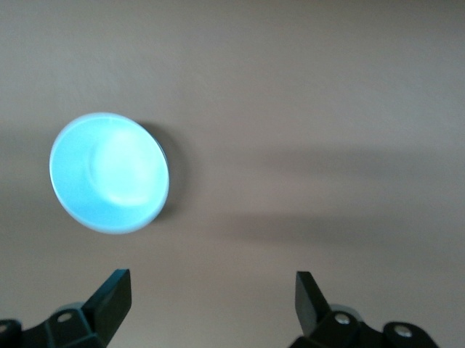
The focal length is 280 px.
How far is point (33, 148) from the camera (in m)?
0.32
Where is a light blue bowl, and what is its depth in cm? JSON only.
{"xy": [110, 177], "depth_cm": 32.0}
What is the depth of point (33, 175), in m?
0.33
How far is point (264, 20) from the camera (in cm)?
29.0
